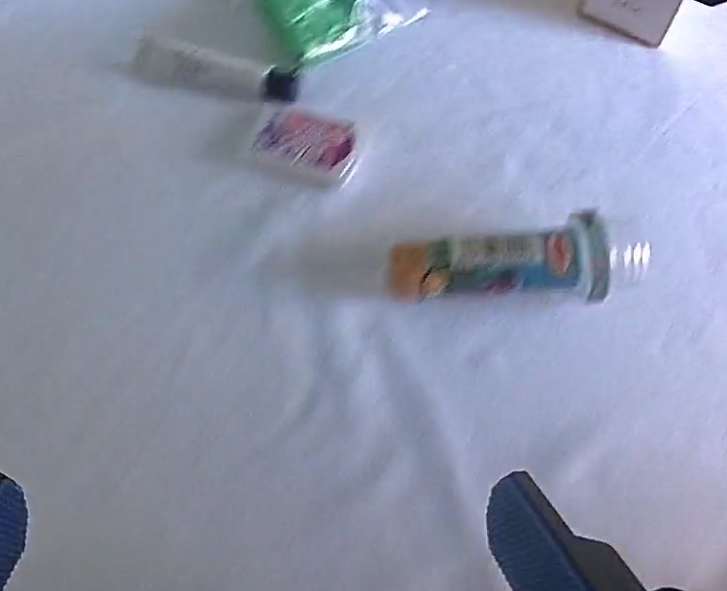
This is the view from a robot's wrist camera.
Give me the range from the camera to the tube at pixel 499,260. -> The camera is 19.6 cm from the tube at pixel 499,260.
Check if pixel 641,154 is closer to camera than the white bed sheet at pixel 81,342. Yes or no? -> No.
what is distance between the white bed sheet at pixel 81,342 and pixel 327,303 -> roughly 9.2 cm
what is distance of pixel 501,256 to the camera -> It's about 19.6 cm away.
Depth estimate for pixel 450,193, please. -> It's 23.2 cm away.
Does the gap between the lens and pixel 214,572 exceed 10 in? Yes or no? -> No.
